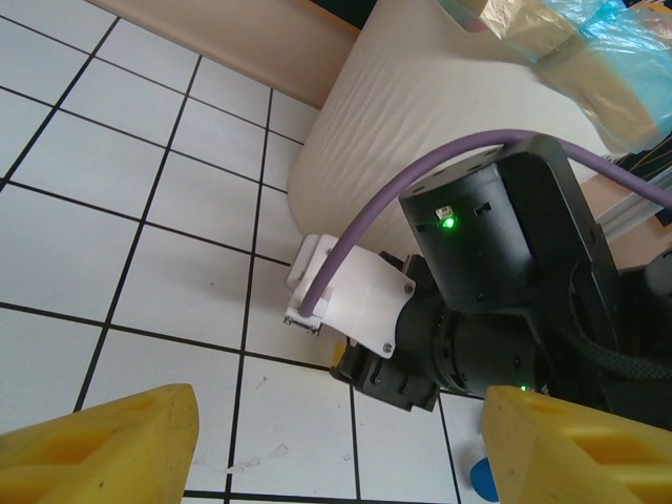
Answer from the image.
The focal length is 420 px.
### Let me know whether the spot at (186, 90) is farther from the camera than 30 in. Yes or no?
no

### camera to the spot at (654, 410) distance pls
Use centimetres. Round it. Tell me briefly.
From the lens, the spot at (654, 410) is about 14 cm away.

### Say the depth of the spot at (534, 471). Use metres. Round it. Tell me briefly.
The camera is separated from the spot at (534, 471) by 0.07 m.

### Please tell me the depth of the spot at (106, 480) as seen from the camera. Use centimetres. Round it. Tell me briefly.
Seen from the camera, the spot at (106, 480) lies at a depth of 6 cm.

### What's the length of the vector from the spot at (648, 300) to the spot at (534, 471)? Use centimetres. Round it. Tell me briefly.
The spot at (534, 471) lies at a distance from the spot at (648, 300) of about 14 cm.

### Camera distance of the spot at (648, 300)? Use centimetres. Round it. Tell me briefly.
Seen from the camera, the spot at (648, 300) lies at a depth of 17 cm.

